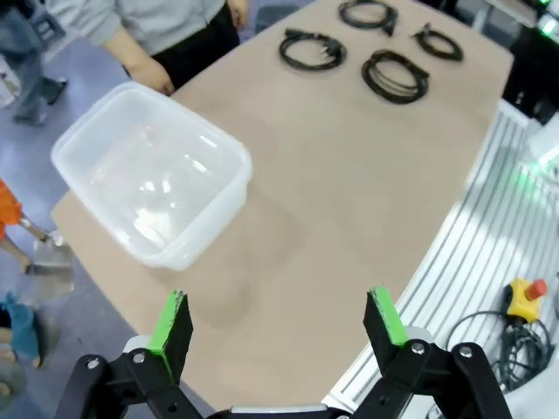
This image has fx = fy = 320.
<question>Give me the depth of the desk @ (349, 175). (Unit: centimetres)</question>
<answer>~53.5 cm</answer>
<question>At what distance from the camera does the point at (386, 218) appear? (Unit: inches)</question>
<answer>~19.7 in</answer>
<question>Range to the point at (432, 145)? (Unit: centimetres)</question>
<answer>~55.9 cm</answer>
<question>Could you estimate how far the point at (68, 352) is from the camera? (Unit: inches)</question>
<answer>~48.1 in</answer>
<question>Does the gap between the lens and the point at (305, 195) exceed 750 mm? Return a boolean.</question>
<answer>False</answer>
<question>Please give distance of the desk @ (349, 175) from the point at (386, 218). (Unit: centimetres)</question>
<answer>~9.9 cm</answer>
